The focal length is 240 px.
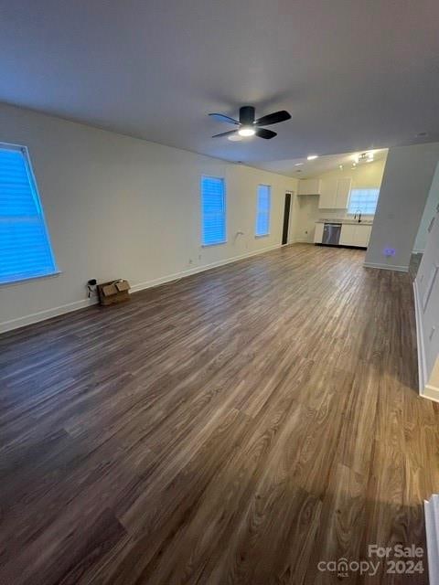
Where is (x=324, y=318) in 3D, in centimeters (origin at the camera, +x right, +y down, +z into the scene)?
(140, 35, 320)

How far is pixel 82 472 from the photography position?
134 cm

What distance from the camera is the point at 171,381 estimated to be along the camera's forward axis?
204 cm

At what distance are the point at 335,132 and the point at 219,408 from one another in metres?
4.05

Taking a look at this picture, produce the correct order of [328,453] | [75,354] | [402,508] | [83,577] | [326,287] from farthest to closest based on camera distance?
[326,287], [75,354], [328,453], [402,508], [83,577]

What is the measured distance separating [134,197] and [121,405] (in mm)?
3187

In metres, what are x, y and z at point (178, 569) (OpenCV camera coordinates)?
(-0.17, 1.13, 0.98)

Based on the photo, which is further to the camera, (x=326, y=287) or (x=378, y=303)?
(x=326, y=287)

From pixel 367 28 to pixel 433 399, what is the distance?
2599 mm

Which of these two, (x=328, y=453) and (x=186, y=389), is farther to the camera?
(x=186, y=389)

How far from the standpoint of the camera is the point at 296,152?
4711mm

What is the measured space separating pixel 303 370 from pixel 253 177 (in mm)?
5761

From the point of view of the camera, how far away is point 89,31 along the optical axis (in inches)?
58.3

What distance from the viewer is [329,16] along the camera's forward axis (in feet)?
4.51

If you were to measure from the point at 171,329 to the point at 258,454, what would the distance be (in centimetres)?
178

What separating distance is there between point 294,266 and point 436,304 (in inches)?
152

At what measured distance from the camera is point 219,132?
3.47m

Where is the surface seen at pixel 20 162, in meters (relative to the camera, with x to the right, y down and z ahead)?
(-2.24, -1.47, 2.69)

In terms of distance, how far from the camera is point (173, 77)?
201cm

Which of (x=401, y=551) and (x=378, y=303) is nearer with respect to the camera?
(x=401, y=551)

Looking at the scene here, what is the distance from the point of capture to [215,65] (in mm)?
1854

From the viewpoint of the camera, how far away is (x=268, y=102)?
2.51 m

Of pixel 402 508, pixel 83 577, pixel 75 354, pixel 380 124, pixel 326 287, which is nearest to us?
pixel 83 577
